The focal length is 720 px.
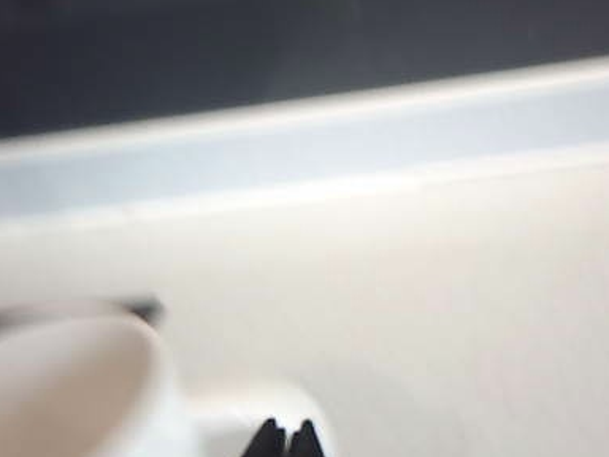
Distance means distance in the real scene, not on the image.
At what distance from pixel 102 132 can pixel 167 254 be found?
0.097m

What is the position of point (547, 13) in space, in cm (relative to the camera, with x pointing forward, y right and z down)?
(39.6, 13.9, -12.3)

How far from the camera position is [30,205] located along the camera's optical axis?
496mm

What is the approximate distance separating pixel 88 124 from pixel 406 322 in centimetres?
26.0

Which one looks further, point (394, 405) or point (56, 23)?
point (56, 23)

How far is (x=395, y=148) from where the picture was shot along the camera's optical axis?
436 mm

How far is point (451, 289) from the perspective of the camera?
1.132 feet

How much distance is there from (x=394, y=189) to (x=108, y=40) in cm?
19.6

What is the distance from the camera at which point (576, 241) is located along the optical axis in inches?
13.96

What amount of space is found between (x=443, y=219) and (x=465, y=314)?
0.083 meters

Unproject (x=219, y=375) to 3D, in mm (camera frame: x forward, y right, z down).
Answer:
(330, -37, 64)

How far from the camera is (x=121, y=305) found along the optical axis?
39.3 centimetres

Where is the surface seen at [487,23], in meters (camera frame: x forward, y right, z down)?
(0.404, 0.106, -0.119)

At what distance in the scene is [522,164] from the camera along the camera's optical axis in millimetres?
428

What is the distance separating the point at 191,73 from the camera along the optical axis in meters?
0.447

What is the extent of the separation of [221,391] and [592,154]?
0.839 ft

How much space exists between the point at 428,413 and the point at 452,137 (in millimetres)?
194

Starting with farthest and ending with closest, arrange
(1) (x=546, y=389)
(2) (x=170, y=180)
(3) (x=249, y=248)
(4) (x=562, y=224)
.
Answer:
(2) (x=170, y=180), (3) (x=249, y=248), (4) (x=562, y=224), (1) (x=546, y=389)

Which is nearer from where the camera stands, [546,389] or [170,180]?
[546,389]

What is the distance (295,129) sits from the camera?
17.24 inches

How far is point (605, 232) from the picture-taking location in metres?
0.356

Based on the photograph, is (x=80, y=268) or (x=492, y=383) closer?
(x=492, y=383)

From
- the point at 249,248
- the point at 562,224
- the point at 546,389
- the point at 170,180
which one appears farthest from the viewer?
the point at 170,180
